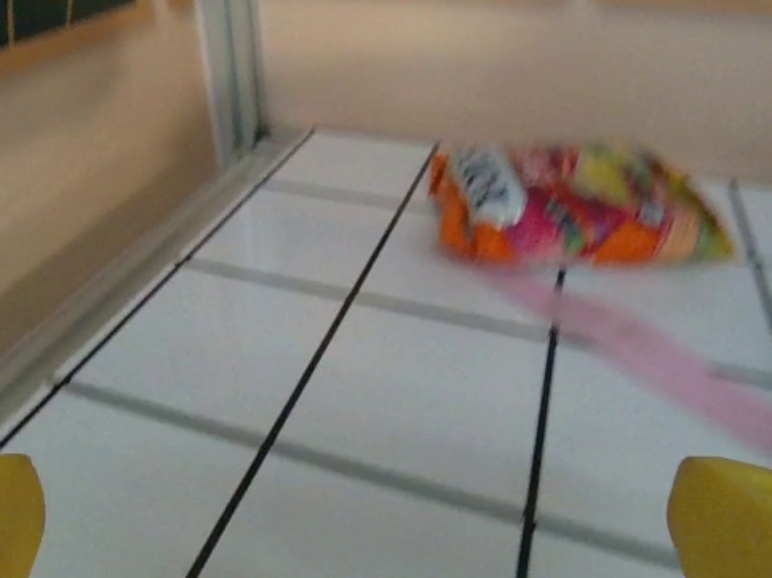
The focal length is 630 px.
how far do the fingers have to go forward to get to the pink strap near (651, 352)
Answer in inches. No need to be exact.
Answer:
7 inches
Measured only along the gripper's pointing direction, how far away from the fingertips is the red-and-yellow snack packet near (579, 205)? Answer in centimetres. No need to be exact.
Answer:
24 centimetres
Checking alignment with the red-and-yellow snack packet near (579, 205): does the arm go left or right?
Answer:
right
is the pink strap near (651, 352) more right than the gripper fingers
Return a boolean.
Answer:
true
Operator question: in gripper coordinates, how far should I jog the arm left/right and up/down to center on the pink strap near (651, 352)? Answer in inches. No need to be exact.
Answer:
right: 5 inches and down: 4 inches
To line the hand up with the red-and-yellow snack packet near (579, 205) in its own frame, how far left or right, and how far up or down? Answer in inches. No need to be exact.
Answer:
right: 5 inches and down: 2 inches
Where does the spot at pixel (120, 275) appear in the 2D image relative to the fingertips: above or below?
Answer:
above
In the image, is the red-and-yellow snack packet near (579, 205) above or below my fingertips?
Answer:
above
